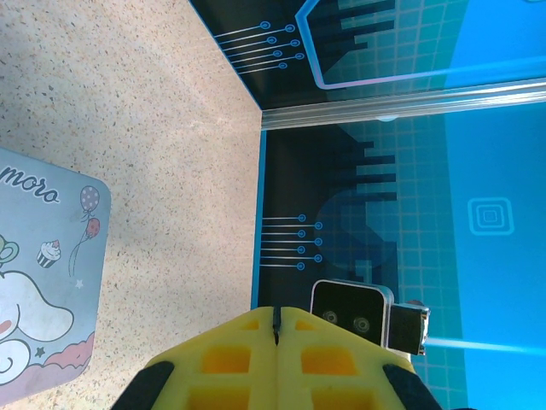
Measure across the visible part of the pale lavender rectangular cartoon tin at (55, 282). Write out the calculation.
Real size ≈ 12.8 cm
Endpoints: (55, 166), (55, 385)
Size in the image = 385 - 166 = 219 px
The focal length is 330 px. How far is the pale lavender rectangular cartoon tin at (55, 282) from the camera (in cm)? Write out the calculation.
Depth = focal length × real size / size in the image = 330 × 12.8 / 219 = 19.3 cm
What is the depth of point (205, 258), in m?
0.517
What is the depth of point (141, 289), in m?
0.374
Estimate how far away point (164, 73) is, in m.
0.430
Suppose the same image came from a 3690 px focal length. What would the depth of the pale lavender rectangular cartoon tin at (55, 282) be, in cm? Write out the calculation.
Depth = focal length × real size / size in the image = 3690 × 12.8 / 219 = 215.7 cm
